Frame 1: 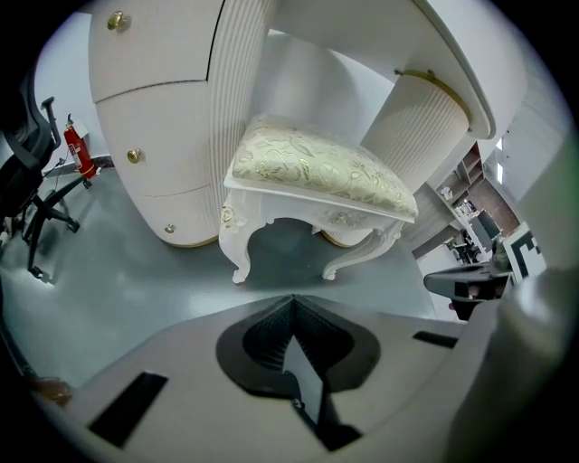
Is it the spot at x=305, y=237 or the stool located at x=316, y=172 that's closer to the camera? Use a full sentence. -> Of the spot at x=305, y=237 and the stool located at x=316, y=172, nearest the camera position is the stool located at x=316, y=172.
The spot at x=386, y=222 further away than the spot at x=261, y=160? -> Yes.
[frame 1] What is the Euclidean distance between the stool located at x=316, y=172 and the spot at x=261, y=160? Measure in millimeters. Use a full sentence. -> The stool located at x=316, y=172 and the spot at x=261, y=160 sit about 55 mm from each other.
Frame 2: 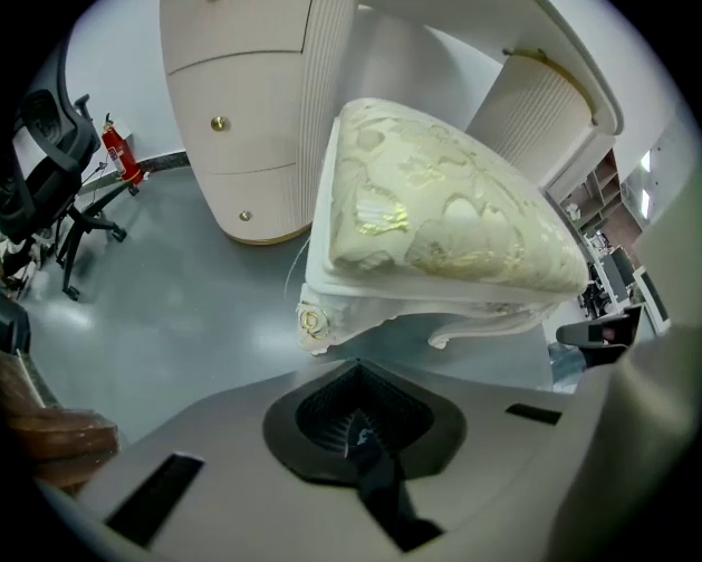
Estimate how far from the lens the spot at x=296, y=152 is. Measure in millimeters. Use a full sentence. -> The distance between the lens and the spot at x=296, y=152 is 271 mm.
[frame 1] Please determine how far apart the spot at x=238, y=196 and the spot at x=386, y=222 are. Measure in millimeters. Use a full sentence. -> As the crow flies, the spot at x=238, y=196 to the spot at x=386, y=222 is 260 mm.
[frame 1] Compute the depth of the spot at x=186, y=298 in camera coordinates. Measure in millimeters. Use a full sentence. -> The spot at x=186, y=298 appears at a camera distance of 326 mm.
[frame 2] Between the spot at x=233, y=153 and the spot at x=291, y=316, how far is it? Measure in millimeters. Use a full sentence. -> Going straight from the spot at x=291, y=316 to the spot at x=233, y=153 covers 369 mm.
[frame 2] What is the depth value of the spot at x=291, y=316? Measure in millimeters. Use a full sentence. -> Seen from the camera, the spot at x=291, y=316 lies at a depth of 406 mm.
